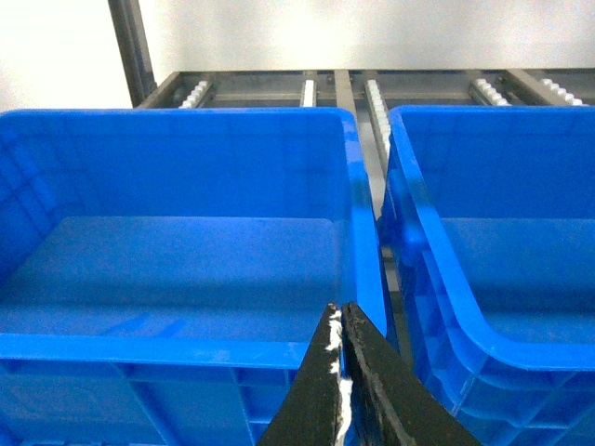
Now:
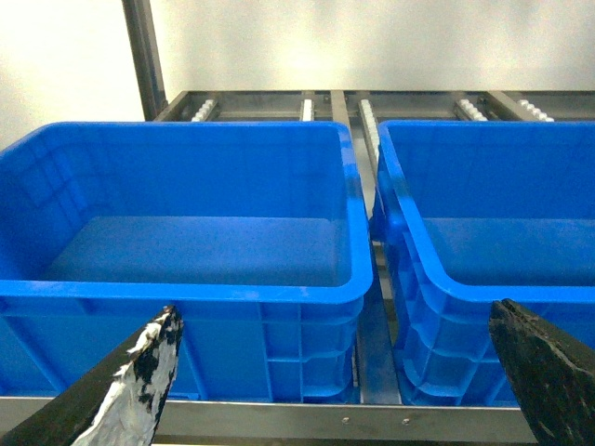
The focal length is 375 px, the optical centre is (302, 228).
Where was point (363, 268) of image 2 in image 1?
[374, 313]
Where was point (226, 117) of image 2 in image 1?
[221, 100]
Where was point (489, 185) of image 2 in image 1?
[517, 181]
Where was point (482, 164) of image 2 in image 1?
[511, 157]
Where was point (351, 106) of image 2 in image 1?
[357, 87]
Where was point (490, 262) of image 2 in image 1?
[518, 272]
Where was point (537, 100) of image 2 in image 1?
[562, 79]
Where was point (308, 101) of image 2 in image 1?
[309, 82]
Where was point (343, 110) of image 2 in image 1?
[348, 91]
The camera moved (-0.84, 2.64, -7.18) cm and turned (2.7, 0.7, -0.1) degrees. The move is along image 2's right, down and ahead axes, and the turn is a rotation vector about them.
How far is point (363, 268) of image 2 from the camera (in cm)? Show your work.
Same point in image 1: (374, 313)
Lens distortion: small
With the camera's turn undone = (374, 313) rotated by (-2.7, -0.7, 0.1) degrees = (370, 332)
Disparity in y = 332 - 268 = 64 px
Pixels from centre = 332 - 228 = 104 px
Depth = (focal length · move down - pixels from centre · move ahead) / disparity = (375 · 2.64 - 104 · (-7.18)) / 64 = (990 - (-746.72)) / 64 = 1736.72 / 64 = 27.1 cm
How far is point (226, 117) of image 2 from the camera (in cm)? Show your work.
Same point in image 1: (221, 100)
Lens distortion: small
With the camera's turn undone = (221, 100) rotated by (-2.7, -0.7, 0.1) degrees = (218, 119)
Disparity in x = 218 - 226 = -8 px, too small to triangulate
Depth ≈ 111.0 cm
